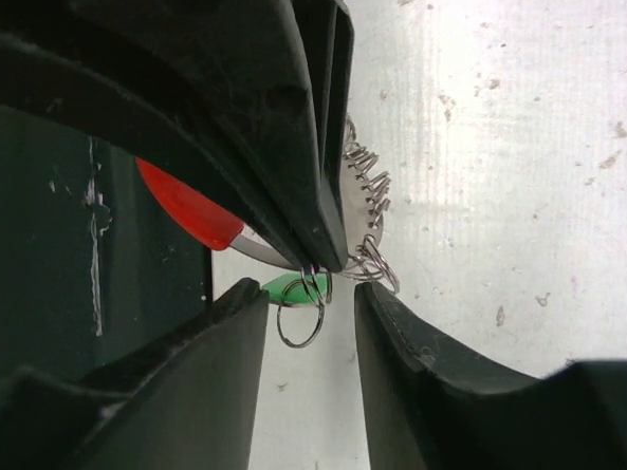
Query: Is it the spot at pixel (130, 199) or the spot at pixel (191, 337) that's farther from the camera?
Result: The spot at pixel (130, 199)
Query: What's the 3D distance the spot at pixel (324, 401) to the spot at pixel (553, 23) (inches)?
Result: 9.2 inches
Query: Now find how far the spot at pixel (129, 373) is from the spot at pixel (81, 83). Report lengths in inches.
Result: 1.8 inches
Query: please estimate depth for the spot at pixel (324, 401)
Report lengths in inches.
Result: 10.1 inches
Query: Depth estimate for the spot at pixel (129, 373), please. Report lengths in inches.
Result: 2.9 inches
